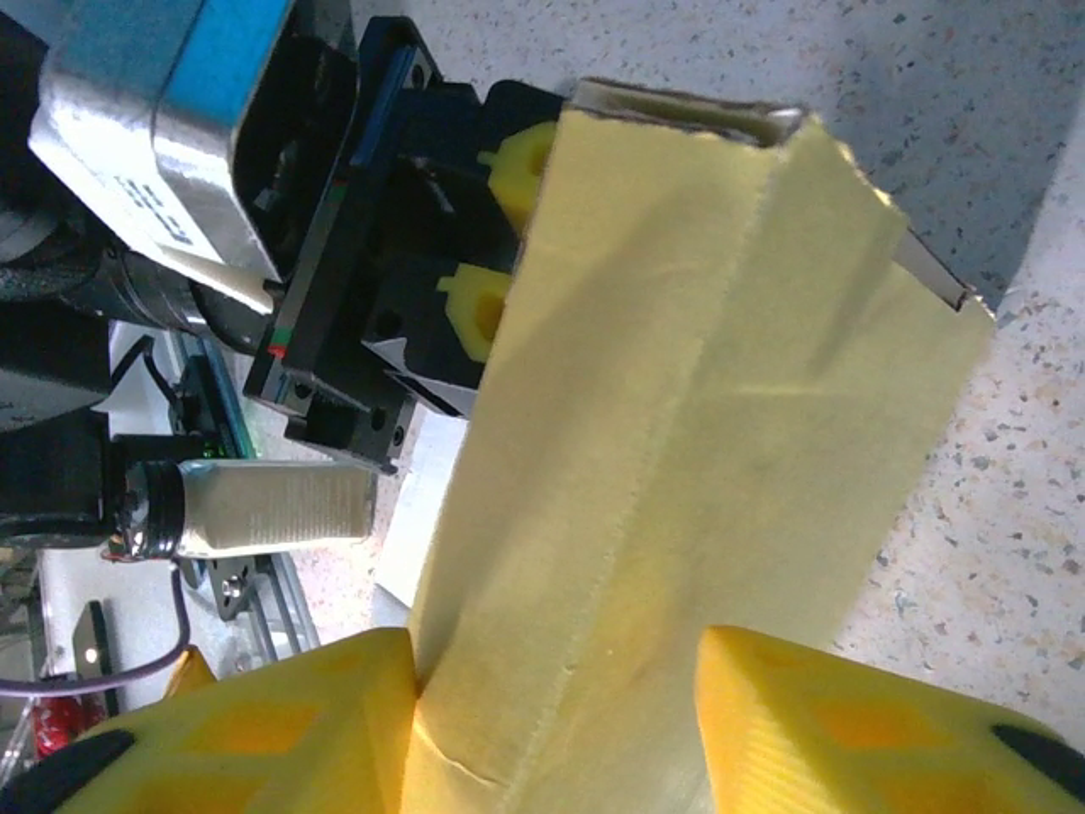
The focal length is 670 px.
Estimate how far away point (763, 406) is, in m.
0.09
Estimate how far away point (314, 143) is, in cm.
12.1
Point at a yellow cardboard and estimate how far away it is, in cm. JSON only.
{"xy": [721, 385], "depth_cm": 7.5}
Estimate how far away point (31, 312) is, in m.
0.19
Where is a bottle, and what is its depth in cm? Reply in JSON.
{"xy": [205, 509], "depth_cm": 28.5}
